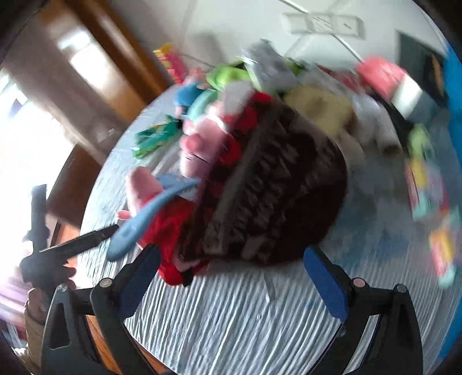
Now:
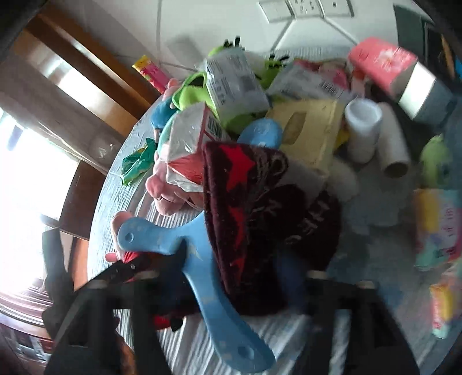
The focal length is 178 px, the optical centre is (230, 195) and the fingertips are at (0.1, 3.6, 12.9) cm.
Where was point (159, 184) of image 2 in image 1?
[198, 140]
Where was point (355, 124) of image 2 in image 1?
[360, 113]
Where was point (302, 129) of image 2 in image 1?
[318, 109]
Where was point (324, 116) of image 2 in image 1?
[336, 102]
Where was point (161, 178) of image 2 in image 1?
[202, 135]
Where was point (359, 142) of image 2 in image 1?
[363, 128]
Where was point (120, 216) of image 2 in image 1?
[139, 170]
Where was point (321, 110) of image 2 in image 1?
[334, 98]
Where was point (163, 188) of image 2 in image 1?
[202, 144]
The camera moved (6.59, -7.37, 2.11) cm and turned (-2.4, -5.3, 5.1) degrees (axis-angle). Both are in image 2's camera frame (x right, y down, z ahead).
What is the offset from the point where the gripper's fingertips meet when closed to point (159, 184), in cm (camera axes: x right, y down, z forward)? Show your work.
Match in image 1: (198, 140)
Lens distortion: small
With the camera's turn undone = (198, 140) rotated by (2.4, 5.3, -5.1) degrees = (209, 135)
Disparity in x = 209 − 159 = 50 px
Pixels from centre = 209 − 230 = -21 px
Depth = (focal length × move right − pixels from centre × move ahead) ÷ disparity = (178 × 6.59 − (-21) × 2.11) ÷ 50 = (1173.02 − (-44.31)) ÷ 50 = 1217.33 ÷ 50 = 24.3 cm
Right of the camera ≈ -10.3 cm
Down from the camera ≈ -1.5 cm
Offset = (right, down, depth) − fingertips = (-10.3, -1.5, 24.3) − (0.1, 3.6, 12.9) = (-10.4, -5.1, 11.4) cm
Between the fingers? no
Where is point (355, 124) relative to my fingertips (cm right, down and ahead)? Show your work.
Match in image 1: (360, 113)
Lens distortion: too large to triangulate
Depth ≈ 14.1 cm
Right of the camera ≈ 13.0 cm
Down from the camera ≈ -7.4 cm
Offset = (right, down, depth) − fingertips = (13.0, -7.4, 14.1) − (0.1, 3.6, 12.9) = (12.9, -11.0, 1.2) cm
Between the fingers? no
